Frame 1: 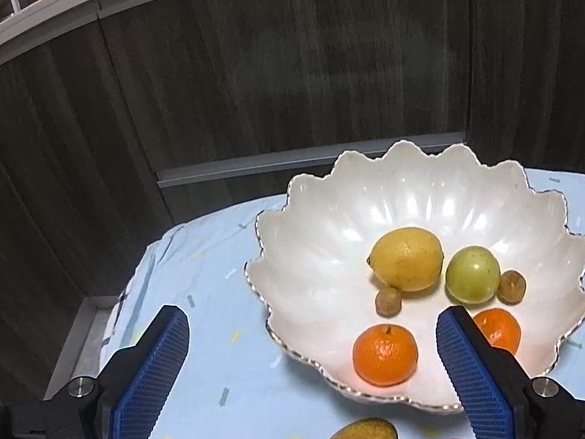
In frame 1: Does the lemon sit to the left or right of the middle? right
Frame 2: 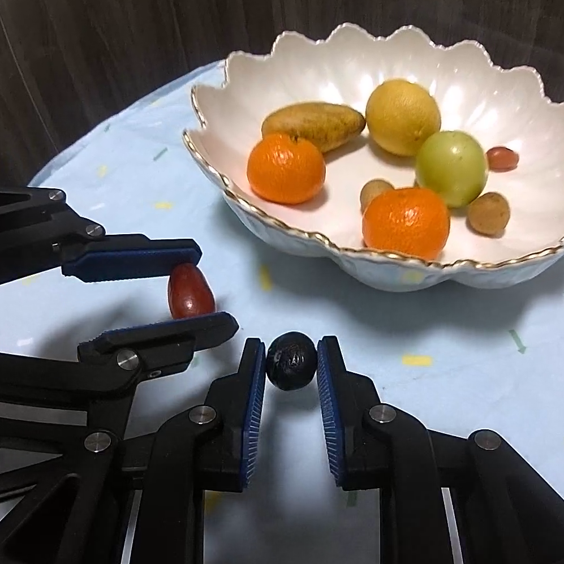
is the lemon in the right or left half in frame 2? right
